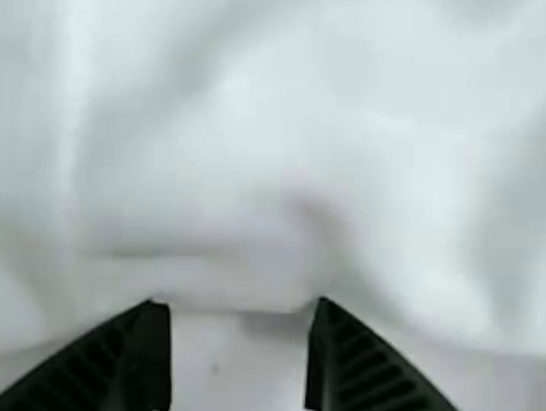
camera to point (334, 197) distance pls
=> 14 cm.
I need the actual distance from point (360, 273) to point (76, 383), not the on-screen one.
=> 6 cm.
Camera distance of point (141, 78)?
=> 14 cm.
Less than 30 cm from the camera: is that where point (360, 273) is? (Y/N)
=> Y.
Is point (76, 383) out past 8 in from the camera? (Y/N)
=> N.
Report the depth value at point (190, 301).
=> 14 cm.
